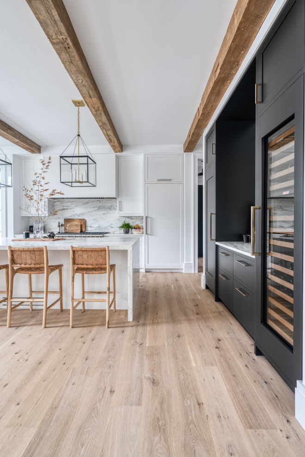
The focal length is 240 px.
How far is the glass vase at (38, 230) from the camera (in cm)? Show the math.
Endpoints: (38, 222), (38, 238)
Actual span ≈ 22.9 cm
Span in pixels = 238 − 222 = 16 px
Depth = focal length × actual span / span in pixels = 240 × 22.9 / 16 = 343.5 cm
